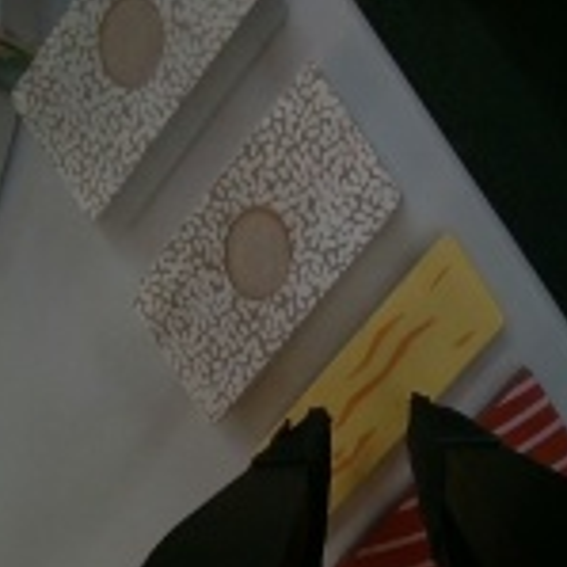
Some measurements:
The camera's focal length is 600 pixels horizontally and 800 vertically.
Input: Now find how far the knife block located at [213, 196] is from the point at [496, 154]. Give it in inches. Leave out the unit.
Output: knife block not visible
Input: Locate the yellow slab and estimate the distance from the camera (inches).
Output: [405, 336], 6.5 in
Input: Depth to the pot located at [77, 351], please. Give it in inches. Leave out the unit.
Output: not in frame
